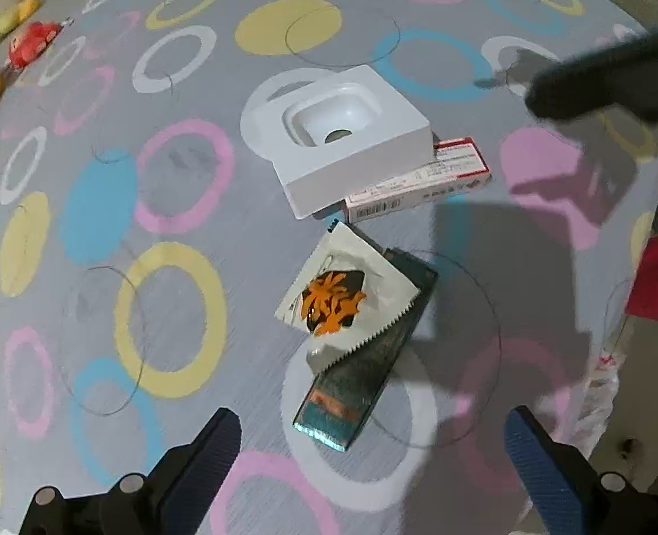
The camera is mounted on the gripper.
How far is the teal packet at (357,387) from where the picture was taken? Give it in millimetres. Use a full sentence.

The camera sees the teal packet at (357,387) at a depth of 188 millimetres.

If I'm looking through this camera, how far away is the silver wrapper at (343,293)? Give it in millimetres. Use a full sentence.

The distance between the lens and the silver wrapper at (343,293) is 193 millimetres.

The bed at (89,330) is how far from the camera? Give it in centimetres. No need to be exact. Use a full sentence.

Measured from the camera, the bed at (89,330) is 23 centimetres away.

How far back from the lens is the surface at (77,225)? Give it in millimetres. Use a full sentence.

The surface at (77,225) sits 263 millimetres from the camera.

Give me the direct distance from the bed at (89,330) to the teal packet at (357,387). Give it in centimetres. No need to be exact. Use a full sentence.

As the crow flies, the bed at (89,330) to the teal packet at (357,387) is 22 centimetres.

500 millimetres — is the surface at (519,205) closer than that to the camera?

yes

